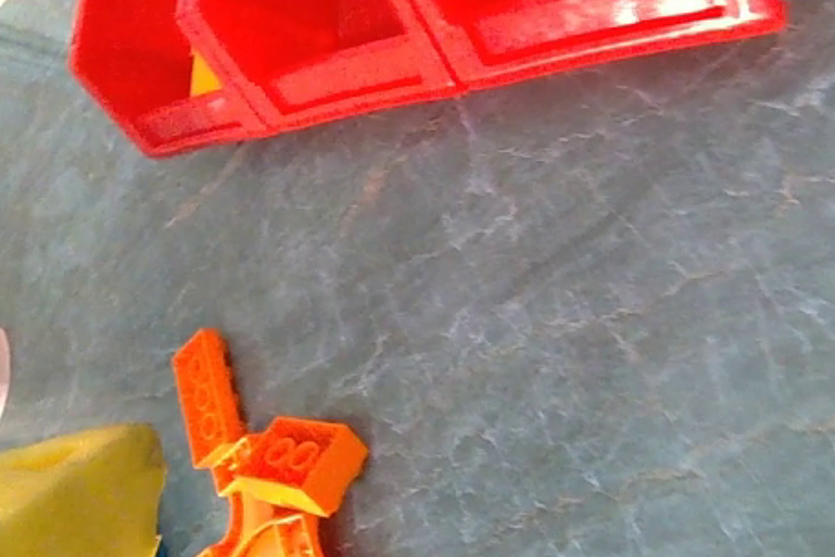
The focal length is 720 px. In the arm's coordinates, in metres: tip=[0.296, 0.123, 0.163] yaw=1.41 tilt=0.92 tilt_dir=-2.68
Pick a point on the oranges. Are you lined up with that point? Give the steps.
Oranges: at (277, 480)
Spot straight below the gripper: (833, 408)
Offset right in the image ≈ -0.211 m
Offset up in the image ≈ -0.033 m
Image right, in the arm's axes = (cos(yaw), sin(yaw)) = (cos(1.41), sin(1.41)) = (0.160, 0.987)
Image up, in the arm's axes = (-sin(yaw), cos(yaw)) = (-0.987, 0.160)
Move = offset right × image right + offset up × image up = -0.211 × (0.160, 0.987) + (-0.033) × (-0.987, 0.160) = (-0.001, -0.214) m
New position = tip + move = (0.296, 0.123) + (-0.001, -0.214) = (0.295, -0.091) m
Distance to move = √((-0.001)² + (-0.214)²) = 0.214 m
Lined up (within 0.02 m)? 0.214 ≥ 0.02, so no
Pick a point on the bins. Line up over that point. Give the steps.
Bins: at (570, 32)
Spot straight below the gripper: (833, 408)
Offset right in the image ≈ -0.062 m
Offset up in the image ≈ 0.123 m
Image right, in the arm's axes = (cos(yaw), sin(yaw)) = (cos(1.41), sin(1.41)) = (0.160, 0.987)
Image up, in the arm's axes = (-sin(yaw), cos(yaw)) = (-0.987, 0.160)
Move = offset right × image right + offset up × image up = -0.062 × (0.160, 0.987) + 0.123 × (-0.987, 0.160) = (-0.131, -0.042) m
New position = tip + move = (0.296, 0.123) + (-0.131, -0.042) = (0.165, 0.081) m
Distance to move = √((-0.131)² + (-0.042)²) = 0.138 m
Lined up before the move (within 0.02 m)? 0.138 ≥ 0.02, so no
